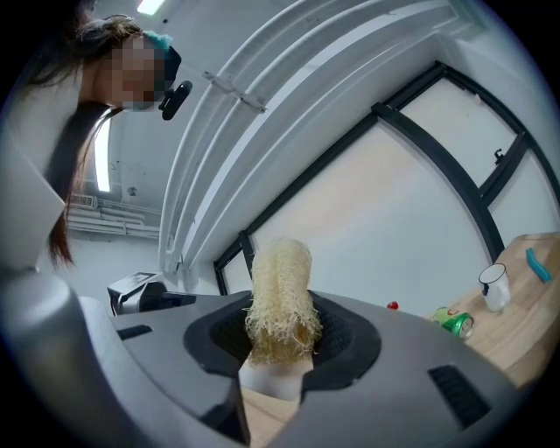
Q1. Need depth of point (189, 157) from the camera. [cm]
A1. 75.1 cm.

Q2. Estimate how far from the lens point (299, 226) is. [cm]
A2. 105.4 cm.

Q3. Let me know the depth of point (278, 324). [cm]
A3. 7.3 cm.

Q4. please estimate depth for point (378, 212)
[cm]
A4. 69.0 cm.

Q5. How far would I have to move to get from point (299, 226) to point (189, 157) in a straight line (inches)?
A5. 38.3 in.

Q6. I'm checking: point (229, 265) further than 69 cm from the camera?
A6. Yes.

